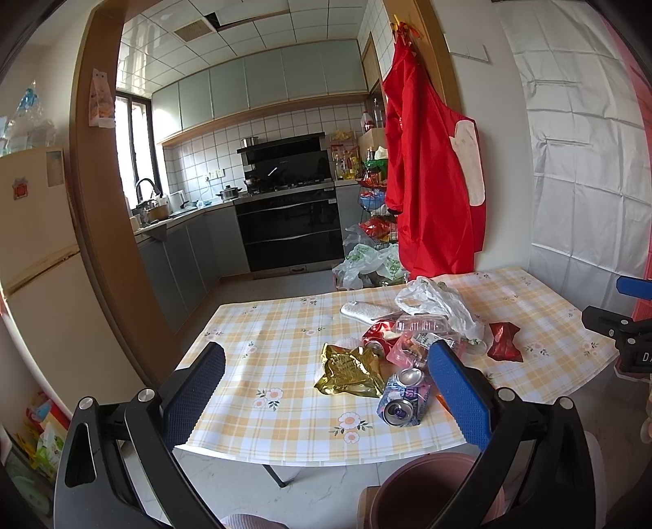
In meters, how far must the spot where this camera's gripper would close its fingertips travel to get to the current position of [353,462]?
0.340

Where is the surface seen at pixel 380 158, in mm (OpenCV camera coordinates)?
(341, -682, 1390)

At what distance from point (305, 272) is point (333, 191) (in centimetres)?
77.9

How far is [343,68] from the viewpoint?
1.817 meters

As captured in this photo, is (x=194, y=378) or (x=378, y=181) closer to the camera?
(x=194, y=378)

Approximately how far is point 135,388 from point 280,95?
8.319 feet

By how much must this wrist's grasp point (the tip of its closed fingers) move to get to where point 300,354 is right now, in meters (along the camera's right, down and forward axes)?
(-0.057, 0.172, 0.462)

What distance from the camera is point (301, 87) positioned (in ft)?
6.221

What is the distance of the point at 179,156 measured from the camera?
7.820 feet

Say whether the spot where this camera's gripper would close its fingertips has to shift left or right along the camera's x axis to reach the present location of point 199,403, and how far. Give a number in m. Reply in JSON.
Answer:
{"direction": "left", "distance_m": 0.050}

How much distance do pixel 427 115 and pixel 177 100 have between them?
257.2 centimetres

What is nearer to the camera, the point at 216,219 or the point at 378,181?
the point at 378,181

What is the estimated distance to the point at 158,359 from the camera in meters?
1.110

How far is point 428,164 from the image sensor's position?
690 millimetres

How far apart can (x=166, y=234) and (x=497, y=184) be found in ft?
6.172

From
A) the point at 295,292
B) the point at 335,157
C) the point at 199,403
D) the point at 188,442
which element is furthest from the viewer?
the point at 335,157

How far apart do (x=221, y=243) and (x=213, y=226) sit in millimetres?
183

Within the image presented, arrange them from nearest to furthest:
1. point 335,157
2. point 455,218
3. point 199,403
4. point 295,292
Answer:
1. point 199,403
2. point 455,218
3. point 295,292
4. point 335,157

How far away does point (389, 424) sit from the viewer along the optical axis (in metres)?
0.350

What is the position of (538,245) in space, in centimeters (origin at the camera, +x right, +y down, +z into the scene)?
(87.6, -10.4, 74.6)

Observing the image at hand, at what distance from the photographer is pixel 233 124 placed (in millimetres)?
2258

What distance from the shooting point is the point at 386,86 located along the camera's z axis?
68.1 centimetres

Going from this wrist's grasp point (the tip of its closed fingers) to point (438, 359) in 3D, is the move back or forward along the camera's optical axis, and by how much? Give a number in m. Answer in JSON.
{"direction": "back", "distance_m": 0.030}

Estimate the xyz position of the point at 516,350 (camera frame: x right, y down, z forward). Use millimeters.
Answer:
(420, 176, 407)

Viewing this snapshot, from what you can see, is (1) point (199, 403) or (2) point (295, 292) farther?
(2) point (295, 292)

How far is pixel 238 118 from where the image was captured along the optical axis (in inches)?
82.57

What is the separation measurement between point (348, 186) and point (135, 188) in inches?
75.82
